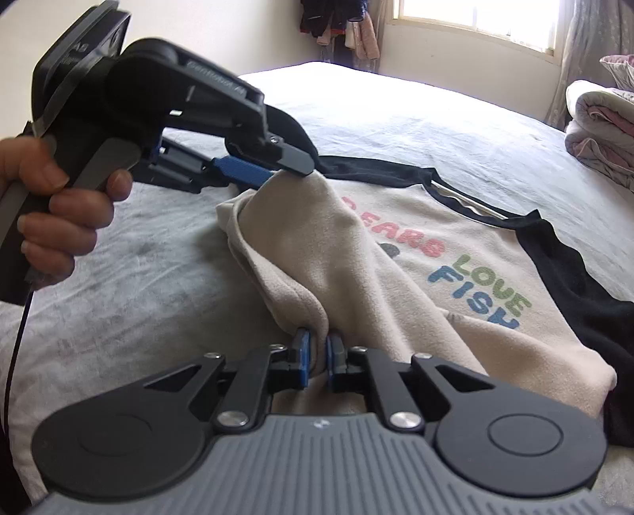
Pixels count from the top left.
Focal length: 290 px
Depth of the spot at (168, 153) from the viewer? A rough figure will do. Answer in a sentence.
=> The camera sees the spot at (168, 153) at a depth of 0.18 meters.
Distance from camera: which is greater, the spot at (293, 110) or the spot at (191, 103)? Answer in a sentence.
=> Seen from the camera, of the spot at (293, 110) and the spot at (191, 103) the further one is the spot at (293, 110).
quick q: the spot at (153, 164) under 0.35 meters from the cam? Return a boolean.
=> true
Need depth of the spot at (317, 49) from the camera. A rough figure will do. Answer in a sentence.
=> The spot at (317, 49) has a depth from the camera of 2.16 meters.
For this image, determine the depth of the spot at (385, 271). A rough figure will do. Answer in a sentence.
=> The camera is separated from the spot at (385, 271) by 0.15 meters.
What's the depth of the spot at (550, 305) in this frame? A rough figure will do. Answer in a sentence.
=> Along the camera's viewing axis, the spot at (550, 305) is 0.19 meters out.
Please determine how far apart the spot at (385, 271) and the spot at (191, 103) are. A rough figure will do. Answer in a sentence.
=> The 3D distance between the spot at (385, 271) and the spot at (191, 103) comes to 0.13 meters.
